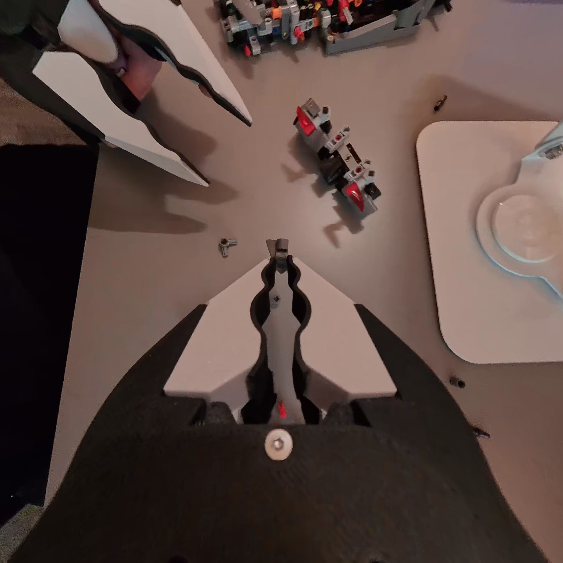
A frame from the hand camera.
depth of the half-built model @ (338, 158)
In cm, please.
20.1

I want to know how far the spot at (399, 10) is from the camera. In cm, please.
24.4

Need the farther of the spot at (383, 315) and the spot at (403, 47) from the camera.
spot at (403, 47)

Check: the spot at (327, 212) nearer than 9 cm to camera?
no

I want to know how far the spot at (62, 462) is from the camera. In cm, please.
17.6

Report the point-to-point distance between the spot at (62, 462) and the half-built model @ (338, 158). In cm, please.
32.0

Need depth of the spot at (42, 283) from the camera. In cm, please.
19.0

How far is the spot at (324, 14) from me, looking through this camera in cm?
22.8

